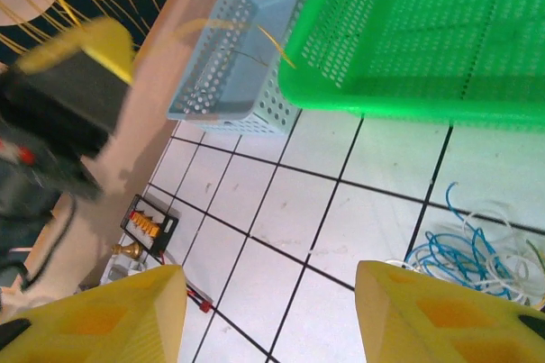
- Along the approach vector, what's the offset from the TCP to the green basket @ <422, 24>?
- In the gripper's forward direction, the gap from the tips to the green basket @ <422, 24> measures 36.3 centimetres.
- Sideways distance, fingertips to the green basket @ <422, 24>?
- With respect to the gripper tips, the lateral displacement of the green basket @ <422, 24> is 18.3 centimetres to the right.
